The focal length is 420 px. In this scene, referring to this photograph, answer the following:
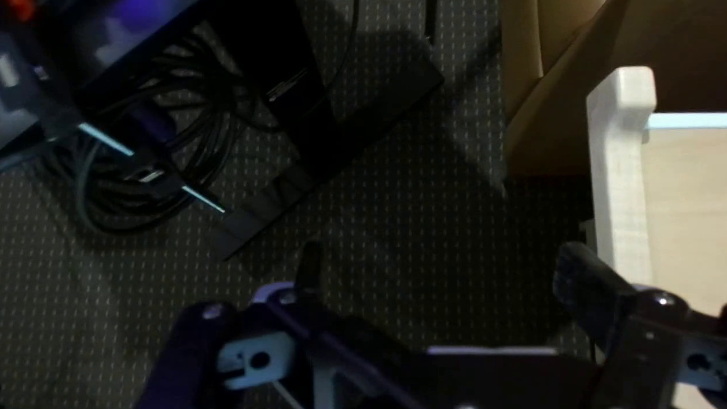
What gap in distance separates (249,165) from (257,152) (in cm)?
3.5

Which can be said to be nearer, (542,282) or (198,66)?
(198,66)

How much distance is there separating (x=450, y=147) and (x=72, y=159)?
0.786 metres

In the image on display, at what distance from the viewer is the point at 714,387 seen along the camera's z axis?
0.113 meters

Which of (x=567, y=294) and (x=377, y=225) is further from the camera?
(x=377, y=225)

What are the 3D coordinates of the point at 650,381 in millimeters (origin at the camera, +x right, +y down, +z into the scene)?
(53, 33, 79)

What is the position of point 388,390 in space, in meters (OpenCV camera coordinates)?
(0.005, 0.034, 0.077)

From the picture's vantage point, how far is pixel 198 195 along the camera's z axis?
35.8 centimetres

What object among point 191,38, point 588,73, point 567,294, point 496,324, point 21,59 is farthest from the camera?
point 496,324

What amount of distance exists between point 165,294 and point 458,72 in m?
0.842

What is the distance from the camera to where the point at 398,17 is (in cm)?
101.2

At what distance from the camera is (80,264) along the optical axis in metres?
0.982

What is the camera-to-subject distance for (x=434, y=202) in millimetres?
945

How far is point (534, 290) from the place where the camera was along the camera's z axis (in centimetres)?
89.3

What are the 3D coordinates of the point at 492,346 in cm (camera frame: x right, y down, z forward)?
(26.9, 29.7, 88.0)

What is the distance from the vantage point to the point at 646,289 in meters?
0.121

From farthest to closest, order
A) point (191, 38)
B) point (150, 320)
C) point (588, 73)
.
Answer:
point (150, 320), point (588, 73), point (191, 38)

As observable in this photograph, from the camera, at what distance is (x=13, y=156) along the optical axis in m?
0.256

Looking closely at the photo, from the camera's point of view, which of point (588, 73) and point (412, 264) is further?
point (412, 264)

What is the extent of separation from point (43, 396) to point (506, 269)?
106.0 centimetres

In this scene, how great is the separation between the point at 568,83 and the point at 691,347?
1.637 feet

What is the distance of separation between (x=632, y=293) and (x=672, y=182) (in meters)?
0.149

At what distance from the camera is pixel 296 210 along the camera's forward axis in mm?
964
